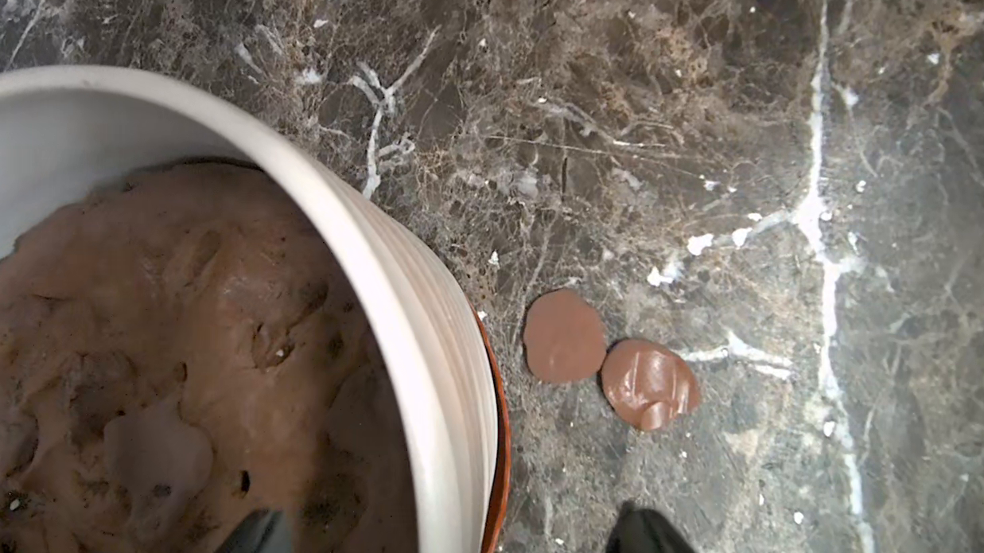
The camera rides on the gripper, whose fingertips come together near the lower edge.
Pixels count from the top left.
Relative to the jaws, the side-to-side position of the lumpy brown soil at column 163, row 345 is 10cm left.
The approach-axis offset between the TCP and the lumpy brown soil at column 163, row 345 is 8cm.
